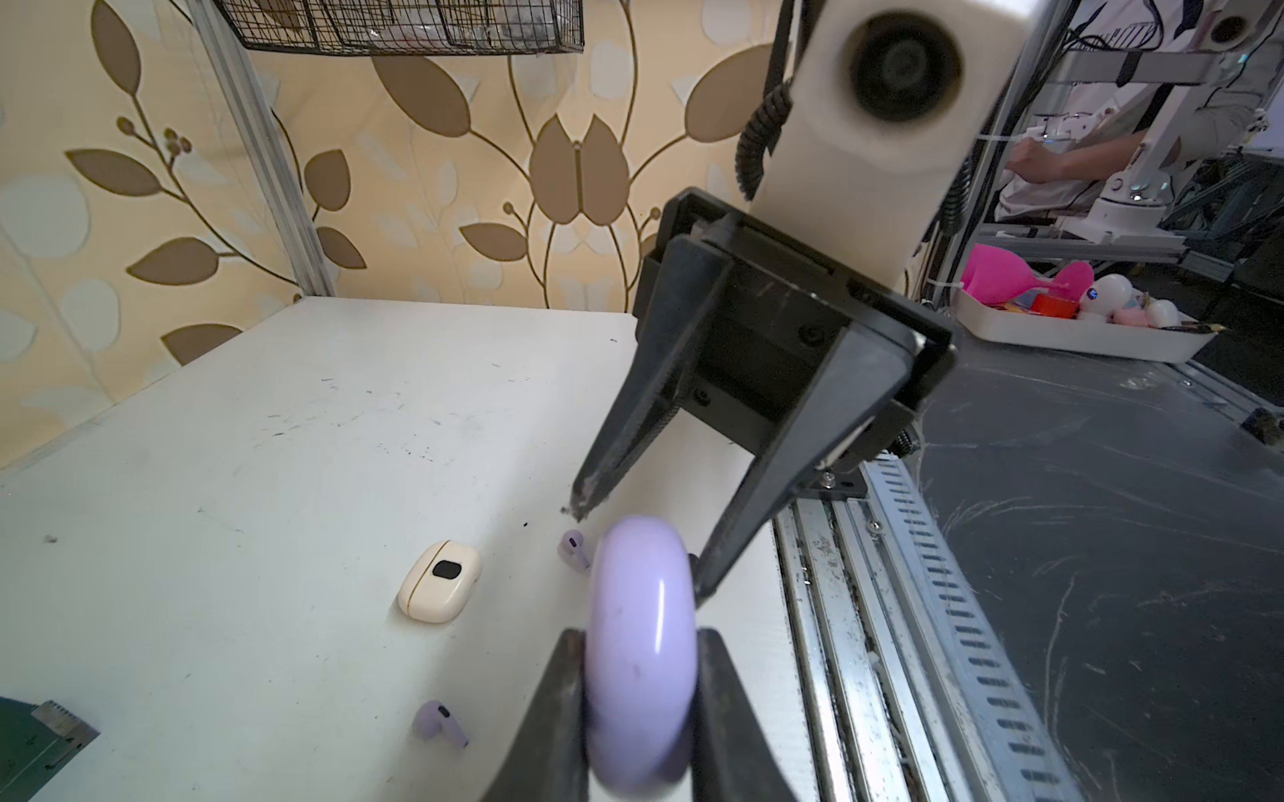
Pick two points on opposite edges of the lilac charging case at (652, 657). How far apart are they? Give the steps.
Physical span ≈ 2.0 cm
Opposite edges: (585, 657), (697, 657)
Apparent span = 697 - 585 = 112 px
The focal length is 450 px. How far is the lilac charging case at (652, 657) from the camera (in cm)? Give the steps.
Distance from the camera = focal length * physical span / apparent span = 450 * 2.0 / 112 = 8.0 cm
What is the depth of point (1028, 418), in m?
0.468
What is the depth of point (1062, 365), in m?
0.553
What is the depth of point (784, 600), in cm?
31.1
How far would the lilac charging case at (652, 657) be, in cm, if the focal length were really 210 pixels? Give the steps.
Distance from the camera = focal length * physical span / apparent span = 210 * 2.0 / 112 = 3.8 cm
